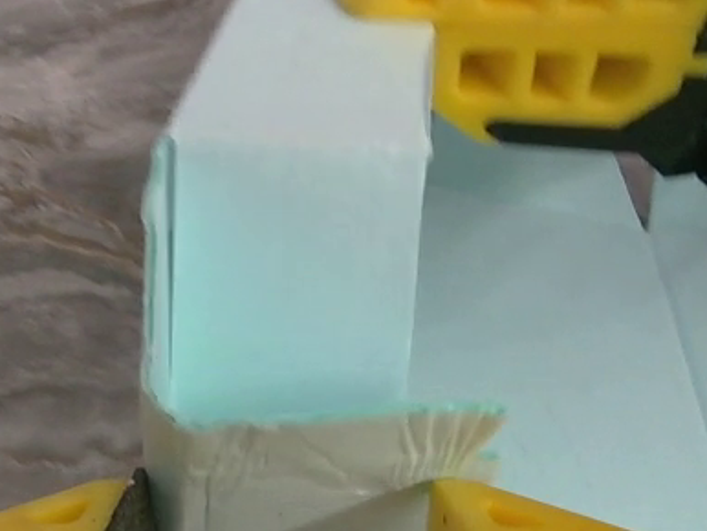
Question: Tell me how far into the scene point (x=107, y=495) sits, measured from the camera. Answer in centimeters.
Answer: I'd estimate 8.1 centimeters.

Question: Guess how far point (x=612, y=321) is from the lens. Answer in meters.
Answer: Point (x=612, y=321) sits about 0.250 meters away.

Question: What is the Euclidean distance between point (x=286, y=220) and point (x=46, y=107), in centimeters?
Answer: I'd say 20.0 centimeters.

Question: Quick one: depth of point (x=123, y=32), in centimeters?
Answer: Approximately 31.0 centimeters.

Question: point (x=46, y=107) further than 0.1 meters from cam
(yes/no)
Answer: Yes.

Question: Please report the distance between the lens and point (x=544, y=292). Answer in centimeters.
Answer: 25.3 centimeters or so.

